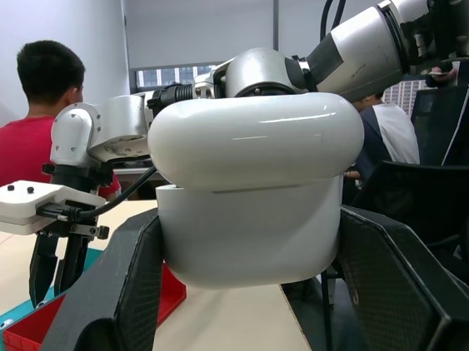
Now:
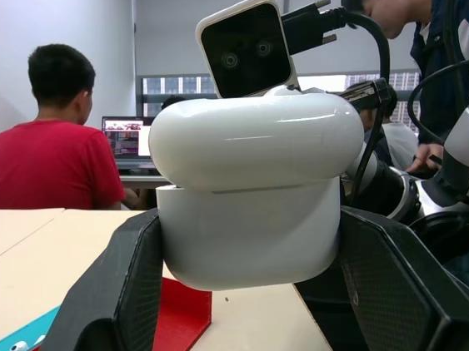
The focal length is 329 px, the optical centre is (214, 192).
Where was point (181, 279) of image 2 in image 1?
on the gripper
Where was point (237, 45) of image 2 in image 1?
moved
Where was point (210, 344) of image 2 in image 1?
[185, 316]
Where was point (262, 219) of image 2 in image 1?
moved
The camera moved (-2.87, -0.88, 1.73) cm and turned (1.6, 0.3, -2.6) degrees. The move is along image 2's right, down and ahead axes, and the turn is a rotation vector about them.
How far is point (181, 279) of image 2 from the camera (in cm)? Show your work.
Same point in image 1: it moves with the camera, so can't triangulate
Estimated depth ~ 9.3 cm
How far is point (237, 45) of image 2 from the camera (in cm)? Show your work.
Same point in image 1: it moved, so can't triangulate
Estimated depth ~ 17.4 cm
